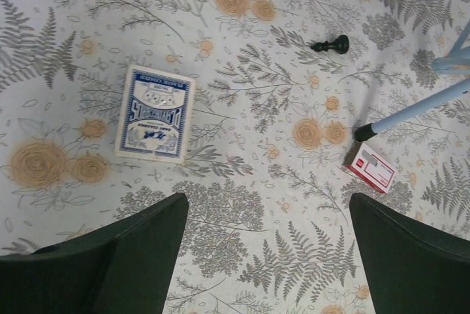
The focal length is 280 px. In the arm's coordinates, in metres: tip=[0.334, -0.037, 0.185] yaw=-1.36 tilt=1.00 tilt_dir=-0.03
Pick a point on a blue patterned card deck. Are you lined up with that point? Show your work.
Blue patterned card deck: pixel (158, 95)
Where the gripper would land if lowered straight down: (217, 188)
Error right in the image ≈ -0.064 m
Error up in the image ≈ 0.092 m
Image right, in the arm's axes = (cos(yaw), sin(yaw)) = (cos(-1.36), sin(-1.36)) = (0.209, -0.978)
Image up, in the arm's axes = (-sin(yaw), cos(yaw)) = (0.978, 0.209)
Move = error right × image right + error up × image up = -0.064 × (0.209, -0.978) + 0.092 × (0.978, 0.209) = (0.077, 0.082) m
Goal = tip + move = (0.334, -0.037) + (0.077, 0.082) = (0.411, 0.045) m
Length of the move = √(0.077² + 0.082²) = 0.112 m
Lined up (within 0.02 m)? 0.112 ≥ 0.02, so no
